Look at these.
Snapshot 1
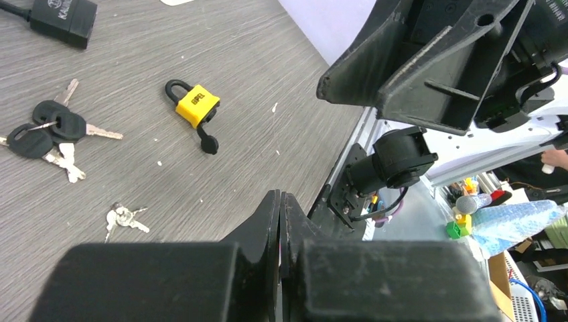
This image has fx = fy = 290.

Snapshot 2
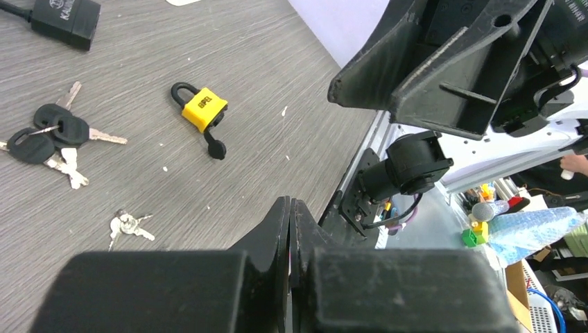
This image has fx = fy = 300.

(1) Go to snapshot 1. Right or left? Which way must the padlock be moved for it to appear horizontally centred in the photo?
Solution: right
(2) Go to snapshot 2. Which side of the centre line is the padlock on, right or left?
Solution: left
